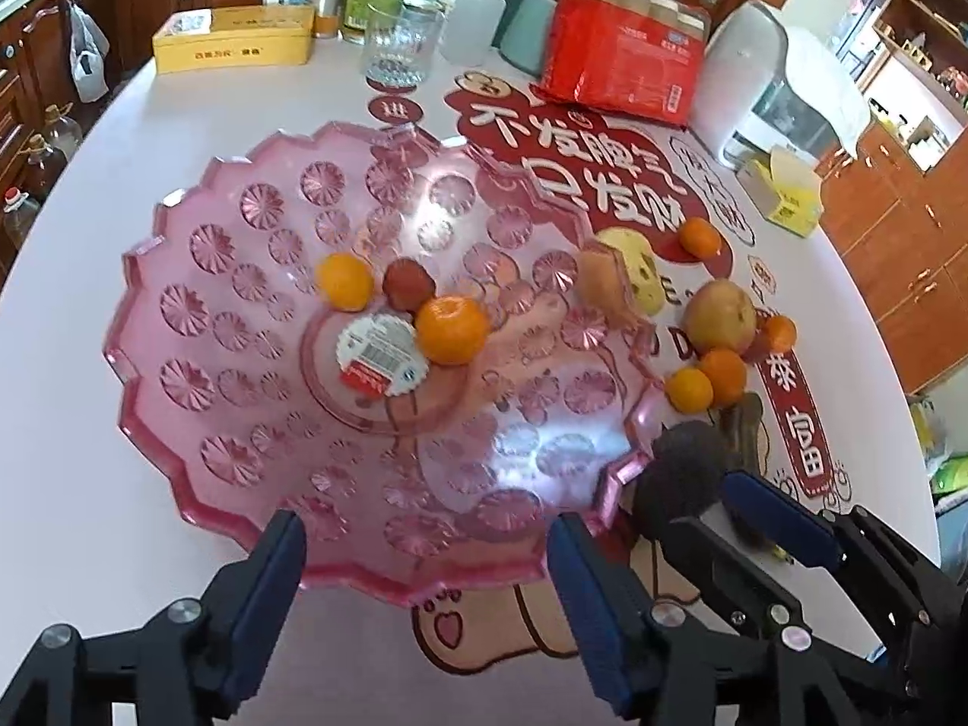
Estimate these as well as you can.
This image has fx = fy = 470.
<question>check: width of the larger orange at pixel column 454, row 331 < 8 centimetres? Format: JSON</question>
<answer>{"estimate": true}</answer>
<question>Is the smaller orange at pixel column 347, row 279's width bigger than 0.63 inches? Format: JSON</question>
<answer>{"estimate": true}</answer>
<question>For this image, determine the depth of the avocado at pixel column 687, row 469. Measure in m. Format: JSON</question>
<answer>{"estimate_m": 0.233}</answer>
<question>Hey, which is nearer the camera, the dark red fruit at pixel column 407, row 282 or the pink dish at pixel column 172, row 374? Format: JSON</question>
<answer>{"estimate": "pink dish"}</answer>
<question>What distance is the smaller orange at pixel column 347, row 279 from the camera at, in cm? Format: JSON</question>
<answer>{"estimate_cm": 26.7}</answer>
